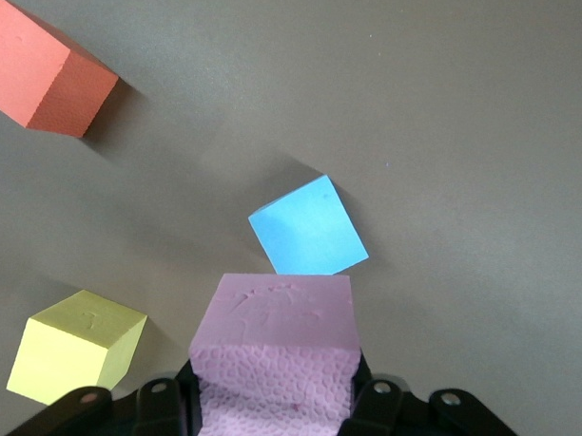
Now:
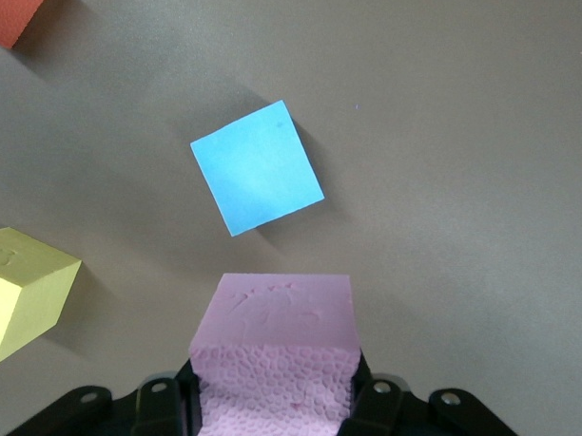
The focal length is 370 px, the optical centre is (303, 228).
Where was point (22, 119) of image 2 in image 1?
[92, 195]
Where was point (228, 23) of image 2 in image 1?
[268, 100]
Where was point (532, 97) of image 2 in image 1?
[548, 143]
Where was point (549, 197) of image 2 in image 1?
[572, 232]
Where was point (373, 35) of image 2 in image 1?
[398, 100]
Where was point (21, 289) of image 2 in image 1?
[107, 350]
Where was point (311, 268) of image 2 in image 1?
[354, 310]
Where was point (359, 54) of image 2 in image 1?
[387, 118]
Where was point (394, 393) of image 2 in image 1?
on the gripper
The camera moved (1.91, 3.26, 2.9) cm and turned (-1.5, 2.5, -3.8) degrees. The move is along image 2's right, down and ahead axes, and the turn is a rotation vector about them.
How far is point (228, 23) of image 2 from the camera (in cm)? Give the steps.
Same point in image 1: (268, 100)
Lens distortion: small
Corrected for the turn = (268, 100) rotated by (1.5, -2.5, 3.8) degrees = (260, 86)
Disparity in y = 86 - 23 = 63 px
Pixels from centre = 86 - 228 = -142 px
Depth = (focal length * move down - pixels from centre * move ahead) / disparity = (370 * 3.26 - (-142) * 2.9) / 63 = (1206.2 - (-411.8)) / 63 = 1618 / 63 = 25.7 cm
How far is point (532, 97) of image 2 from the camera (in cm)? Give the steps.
Same point in image 1: (548, 143)
Lens distortion: small
Corrected for the turn = (548, 143) rotated by (1.5, -2.5, 3.8) degrees = (532, 151)
Disparity in y = 151 - 97 = 54 px
Pixels from centre = 151 - 228 = -77 px
Depth = (focal length * move down - pixels from centre * move ahead) / disparity = (370 * 3.26 - (-77) * 2.9) / 54 = (1206.2 - (-223.3)) / 54 = 1429.5 / 54 = 26.5 cm
